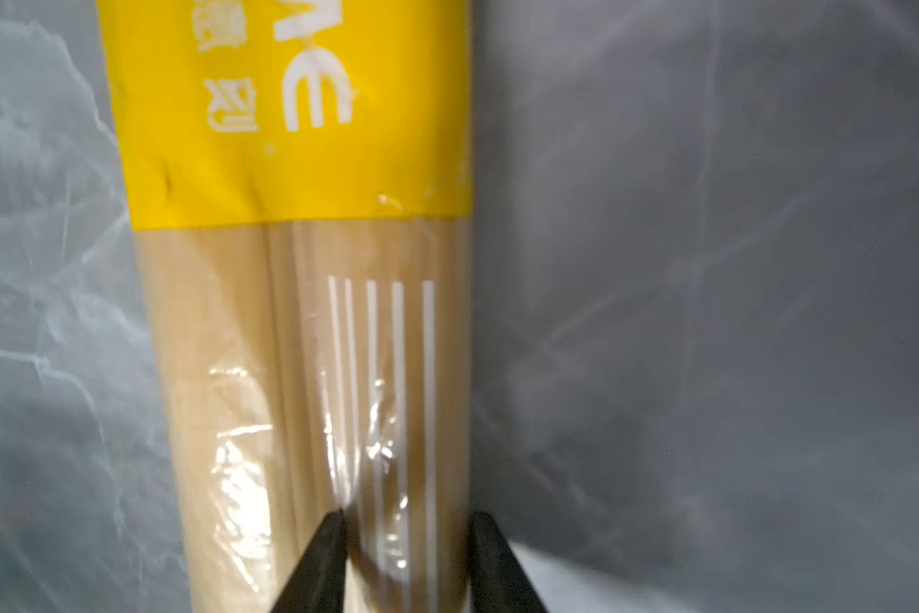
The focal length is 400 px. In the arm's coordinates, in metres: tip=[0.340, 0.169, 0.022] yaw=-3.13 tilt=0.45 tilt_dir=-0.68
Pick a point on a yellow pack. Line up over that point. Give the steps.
Yellow pack: at (290, 84)
Spot straight below the gripper: (402, 532)
Offset right in the picture ≈ -0.016 m
Offset up in the picture ≈ 0.089 m
Picture right, in the arm's axes = (cos(yaw), sin(yaw)) = (cos(-3.13), sin(-3.13)) = (-1.000, -0.012)
Picture up, in the arm's axes = (-sin(yaw), cos(yaw)) = (0.012, -1.000)
Move = offset right × picture right + offset up × picture up = -0.016 × (-1.000, -0.012) + 0.089 × (0.012, -1.000) = (0.017, -0.089) m
Target = tip + move = (0.340, 0.169) + (0.017, -0.089) = (0.357, 0.080) m
Distance to move = √(0.017² + (-0.089)²) = 0.091 m
Lined up before the move (within 0.02 m)? 0.091 ≥ 0.02, so no
